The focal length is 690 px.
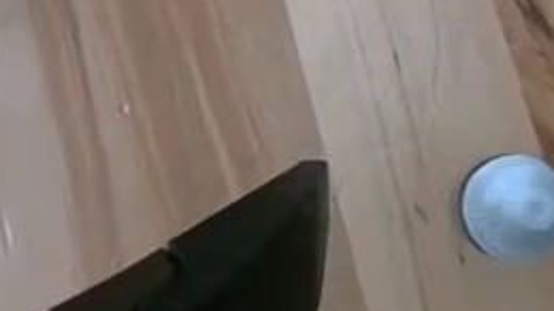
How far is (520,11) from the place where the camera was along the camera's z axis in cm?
14.2

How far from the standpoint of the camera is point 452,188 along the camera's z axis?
14.3cm

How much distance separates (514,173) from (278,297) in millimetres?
43

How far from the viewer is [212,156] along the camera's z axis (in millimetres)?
153

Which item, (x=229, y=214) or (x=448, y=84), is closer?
(x=229, y=214)

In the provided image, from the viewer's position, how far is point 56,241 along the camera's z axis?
157 mm

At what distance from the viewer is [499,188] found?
10.4 centimetres

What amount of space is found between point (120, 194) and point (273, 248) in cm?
8.0

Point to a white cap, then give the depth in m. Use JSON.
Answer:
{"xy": [514, 205], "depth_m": 0.100}

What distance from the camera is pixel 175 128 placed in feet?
0.506

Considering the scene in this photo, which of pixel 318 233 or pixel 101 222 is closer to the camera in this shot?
pixel 318 233

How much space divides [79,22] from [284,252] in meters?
0.094

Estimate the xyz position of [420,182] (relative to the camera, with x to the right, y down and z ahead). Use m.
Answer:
(0.030, 0.006, 0.144)

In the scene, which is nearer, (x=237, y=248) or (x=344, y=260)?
(x=237, y=248)

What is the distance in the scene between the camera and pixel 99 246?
155 mm

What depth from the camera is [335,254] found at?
0.480 ft

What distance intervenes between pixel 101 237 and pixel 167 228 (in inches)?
0.53

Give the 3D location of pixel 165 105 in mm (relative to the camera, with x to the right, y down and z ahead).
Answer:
(-23, -11, 155)
